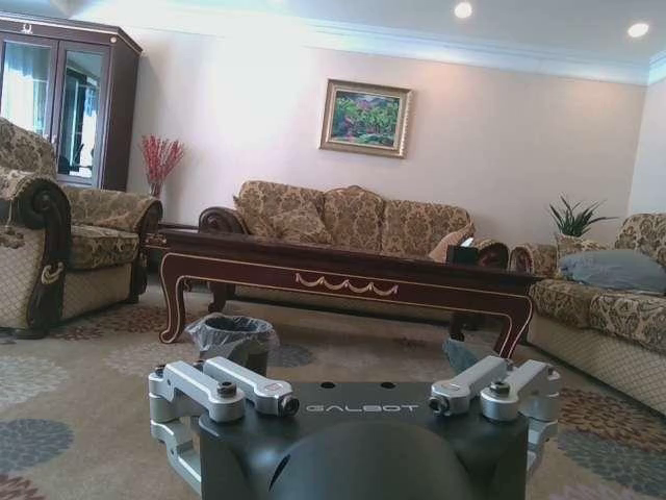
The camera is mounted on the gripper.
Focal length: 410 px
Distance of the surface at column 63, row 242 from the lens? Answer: It's roughly 1.73 m from the lens.
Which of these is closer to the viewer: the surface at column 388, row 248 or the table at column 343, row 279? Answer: The table at column 343, row 279, it seems.
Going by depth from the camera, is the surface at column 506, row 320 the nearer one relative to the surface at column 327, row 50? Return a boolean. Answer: True
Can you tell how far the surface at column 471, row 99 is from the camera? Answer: Roughly 3.80 m.
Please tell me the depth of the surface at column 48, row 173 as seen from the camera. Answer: It's roughly 2.35 m from the lens.
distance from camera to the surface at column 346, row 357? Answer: About 1.93 m.
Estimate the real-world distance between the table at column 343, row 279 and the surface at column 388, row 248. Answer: Approximately 1.58 m.
